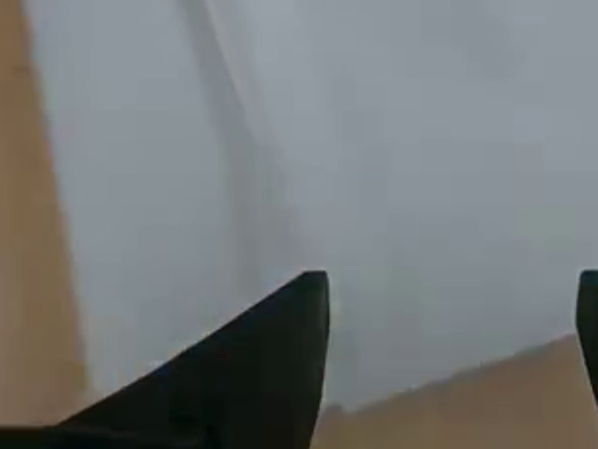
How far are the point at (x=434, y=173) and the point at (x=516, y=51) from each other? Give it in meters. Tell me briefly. approx 0.035 m
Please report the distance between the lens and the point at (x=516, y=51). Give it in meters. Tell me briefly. 0.138 m or so.
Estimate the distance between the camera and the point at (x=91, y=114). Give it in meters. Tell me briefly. Close to 0.141 m.
